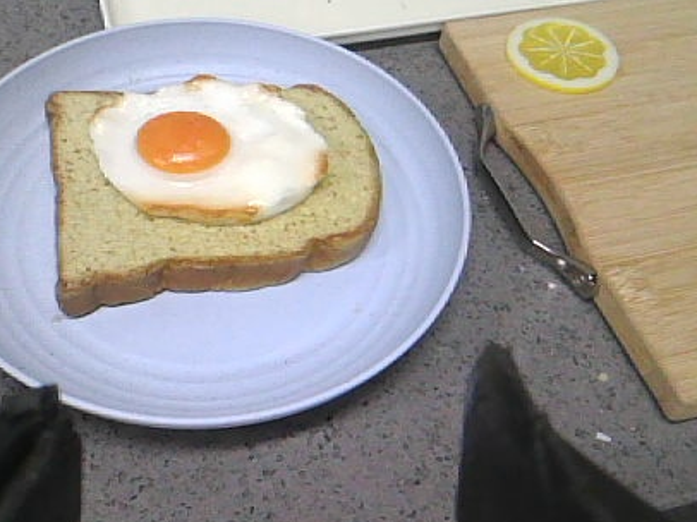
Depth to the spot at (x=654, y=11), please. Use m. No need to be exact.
0.48 m

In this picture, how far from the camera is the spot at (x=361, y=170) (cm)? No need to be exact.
37 cm

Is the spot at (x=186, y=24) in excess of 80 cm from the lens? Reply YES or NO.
NO

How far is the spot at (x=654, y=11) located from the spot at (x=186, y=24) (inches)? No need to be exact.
10 in

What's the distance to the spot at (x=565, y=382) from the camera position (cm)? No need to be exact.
34 cm

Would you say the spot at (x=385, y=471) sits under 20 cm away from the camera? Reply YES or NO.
NO

